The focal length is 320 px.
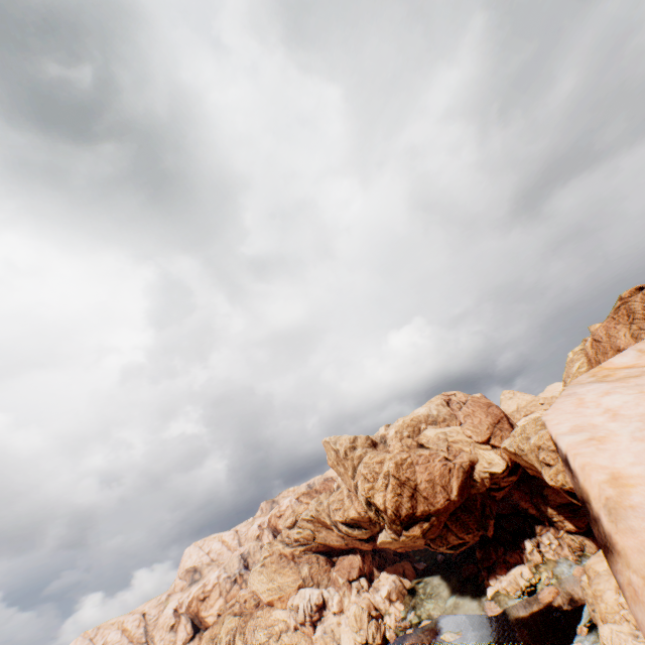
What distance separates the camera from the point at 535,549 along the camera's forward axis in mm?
71125

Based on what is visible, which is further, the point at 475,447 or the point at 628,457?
the point at 475,447

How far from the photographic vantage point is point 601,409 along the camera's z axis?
599 centimetres

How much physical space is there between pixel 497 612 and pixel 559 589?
41.8ft

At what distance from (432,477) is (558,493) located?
110 feet

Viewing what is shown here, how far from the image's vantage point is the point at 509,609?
6319cm

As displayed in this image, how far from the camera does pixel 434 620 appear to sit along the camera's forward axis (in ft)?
240

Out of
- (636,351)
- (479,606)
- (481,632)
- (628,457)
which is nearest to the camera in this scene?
(628,457)

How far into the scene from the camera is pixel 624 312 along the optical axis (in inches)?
2174

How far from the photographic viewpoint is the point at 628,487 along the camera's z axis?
428cm

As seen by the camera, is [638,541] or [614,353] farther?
[614,353]

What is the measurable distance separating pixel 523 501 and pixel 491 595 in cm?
2161

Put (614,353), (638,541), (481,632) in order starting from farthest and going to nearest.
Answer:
(481,632), (614,353), (638,541)

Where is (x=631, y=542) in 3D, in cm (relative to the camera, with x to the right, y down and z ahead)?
(370, 264, 387)

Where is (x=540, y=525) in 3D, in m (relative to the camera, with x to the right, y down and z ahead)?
(50.49, 46.99, 74.62)

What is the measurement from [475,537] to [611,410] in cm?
8649

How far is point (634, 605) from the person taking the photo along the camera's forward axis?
11.9 ft

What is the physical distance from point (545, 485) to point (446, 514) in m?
30.1

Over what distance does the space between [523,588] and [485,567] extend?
7856 mm

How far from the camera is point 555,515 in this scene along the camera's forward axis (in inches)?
2933

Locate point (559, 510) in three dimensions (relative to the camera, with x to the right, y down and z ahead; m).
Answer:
(54.64, 43.27, 74.25)

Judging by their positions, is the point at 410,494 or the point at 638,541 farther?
the point at 410,494

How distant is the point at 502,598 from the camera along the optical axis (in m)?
66.4
